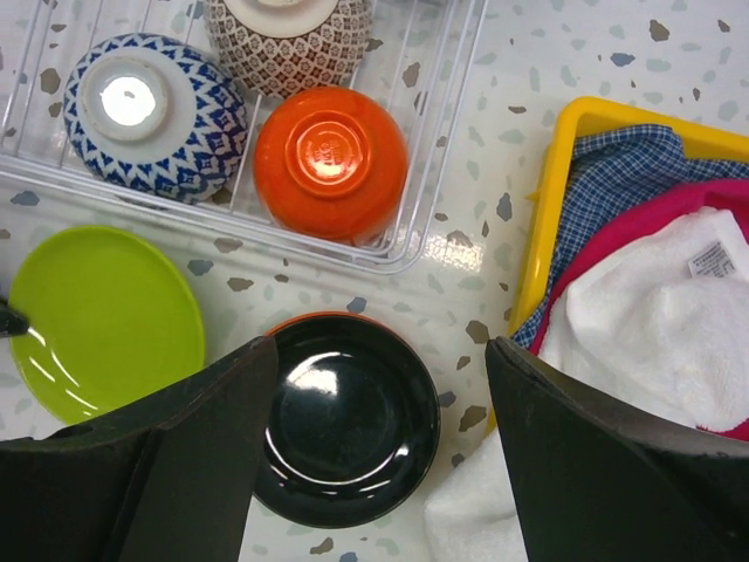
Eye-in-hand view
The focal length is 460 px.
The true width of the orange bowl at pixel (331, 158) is 9.6 cm.
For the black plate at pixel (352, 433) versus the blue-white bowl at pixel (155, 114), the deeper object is the black plate.
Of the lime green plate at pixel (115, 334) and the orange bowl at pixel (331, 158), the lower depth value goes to the orange bowl.
